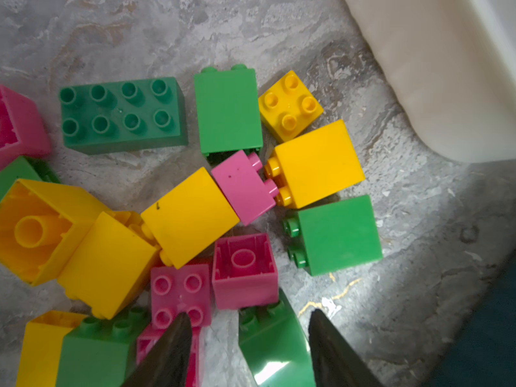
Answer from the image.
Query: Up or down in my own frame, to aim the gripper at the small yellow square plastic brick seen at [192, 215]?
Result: To aim directly at the small yellow square plastic brick seen at [192, 215], the end effector must shift, in its own frame, up.
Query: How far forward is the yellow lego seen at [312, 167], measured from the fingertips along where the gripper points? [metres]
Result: For the fingertips to be even with the yellow lego seen at [312, 167], the arm must advance 0.043 m.
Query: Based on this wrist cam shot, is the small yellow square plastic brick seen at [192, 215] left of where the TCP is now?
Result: Yep
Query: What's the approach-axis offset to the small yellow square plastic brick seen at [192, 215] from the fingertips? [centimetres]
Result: Along where the gripper points, the separation between its tips and the small yellow square plastic brick seen at [192, 215] is 3.2 cm.
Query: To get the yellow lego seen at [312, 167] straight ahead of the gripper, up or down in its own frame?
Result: In the gripper's frame, pointing straight at the yellow lego seen at [312, 167] requires the gripper to move up.
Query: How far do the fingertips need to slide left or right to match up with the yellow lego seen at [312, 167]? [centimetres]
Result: The sideways correction needed to align the end effector with the yellow lego seen at [312, 167] is 3.3 cm right.
